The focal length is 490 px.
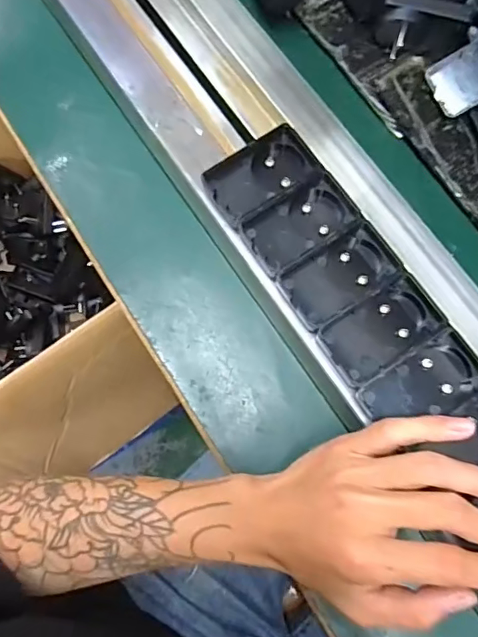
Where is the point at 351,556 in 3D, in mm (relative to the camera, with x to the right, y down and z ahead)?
(56, 118, 244)

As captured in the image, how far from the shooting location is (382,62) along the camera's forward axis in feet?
1.362

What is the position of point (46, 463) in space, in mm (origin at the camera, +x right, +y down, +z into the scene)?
(-195, 146, 495)

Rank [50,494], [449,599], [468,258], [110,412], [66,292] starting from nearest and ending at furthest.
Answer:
1. [449,599]
2. [50,494]
3. [468,258]
4. [110,412]
5. [66,292]

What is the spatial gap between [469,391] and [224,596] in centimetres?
31.1

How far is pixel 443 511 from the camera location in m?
0.245

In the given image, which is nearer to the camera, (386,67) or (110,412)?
(386,67)

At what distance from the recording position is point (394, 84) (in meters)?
0.402

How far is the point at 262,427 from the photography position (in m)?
0.359

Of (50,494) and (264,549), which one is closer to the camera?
(264,549)

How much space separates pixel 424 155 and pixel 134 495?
1.106ft

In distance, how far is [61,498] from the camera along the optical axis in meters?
0.326

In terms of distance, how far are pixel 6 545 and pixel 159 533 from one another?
97mm

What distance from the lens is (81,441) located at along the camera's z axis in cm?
51.5

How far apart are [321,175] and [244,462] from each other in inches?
8.17

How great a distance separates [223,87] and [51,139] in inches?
8.40

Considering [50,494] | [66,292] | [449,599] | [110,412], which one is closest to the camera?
[449,599]

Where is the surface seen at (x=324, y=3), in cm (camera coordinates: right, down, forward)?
(7.5, -27.8, 43.2)

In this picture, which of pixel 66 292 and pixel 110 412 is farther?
pixel 66 292

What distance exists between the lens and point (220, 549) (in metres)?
0.300

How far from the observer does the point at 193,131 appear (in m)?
0.345

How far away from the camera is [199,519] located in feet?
1.011

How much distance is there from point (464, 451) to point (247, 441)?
5.68 inches
